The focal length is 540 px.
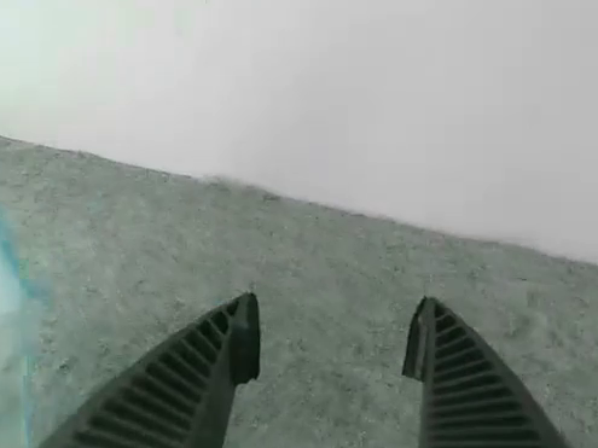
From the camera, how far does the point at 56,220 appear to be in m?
0.471

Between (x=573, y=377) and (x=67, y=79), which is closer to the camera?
(x=573, y=377)

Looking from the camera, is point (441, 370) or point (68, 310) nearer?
point (441, 370)

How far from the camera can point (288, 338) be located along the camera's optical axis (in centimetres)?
39.0

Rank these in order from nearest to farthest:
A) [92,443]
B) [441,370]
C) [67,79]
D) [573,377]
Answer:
1. [92,443]
2. [441,370]
3. [573,377]
4. [67,79]

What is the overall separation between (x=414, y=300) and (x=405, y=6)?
0.723ft

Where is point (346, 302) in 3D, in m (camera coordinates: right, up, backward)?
(0.036, -0.060, -0.416)

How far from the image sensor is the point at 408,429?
0.348 metres

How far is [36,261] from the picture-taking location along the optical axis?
43.4cm

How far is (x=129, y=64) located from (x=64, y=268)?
18.4cm

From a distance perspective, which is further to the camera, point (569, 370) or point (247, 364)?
point (569, 370)

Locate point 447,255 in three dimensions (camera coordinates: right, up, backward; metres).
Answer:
(0.125, -0.026, -0.461)

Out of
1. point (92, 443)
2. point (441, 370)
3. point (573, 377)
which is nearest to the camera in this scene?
point (92, 443)

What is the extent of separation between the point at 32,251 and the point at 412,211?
0.323 m

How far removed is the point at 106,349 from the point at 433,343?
312 mm

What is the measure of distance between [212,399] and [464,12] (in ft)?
1.209

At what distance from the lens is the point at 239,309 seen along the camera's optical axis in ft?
0.404

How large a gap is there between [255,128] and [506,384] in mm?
411

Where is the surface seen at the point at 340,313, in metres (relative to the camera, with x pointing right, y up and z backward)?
(0.031, -0.067, -0.409)

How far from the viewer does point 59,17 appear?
0.462m

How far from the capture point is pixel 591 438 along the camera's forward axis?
351 mm

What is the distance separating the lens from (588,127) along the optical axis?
0.422m

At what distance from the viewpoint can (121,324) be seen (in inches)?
15.42
